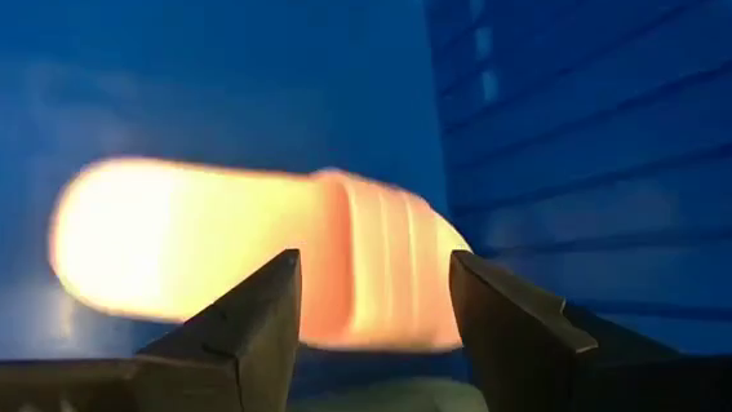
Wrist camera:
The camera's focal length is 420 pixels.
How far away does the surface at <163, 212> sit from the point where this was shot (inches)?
Somewhere near 8.1 inches.

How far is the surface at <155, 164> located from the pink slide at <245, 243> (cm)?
Approximately 6.2 centimeters.

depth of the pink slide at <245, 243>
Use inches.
I'd say 8.8 inches.

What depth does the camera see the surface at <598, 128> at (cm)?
21.3 centimeters from the camera.

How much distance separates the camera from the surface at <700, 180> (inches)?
Maybe 7.0 inches.

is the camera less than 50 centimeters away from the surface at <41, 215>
yes

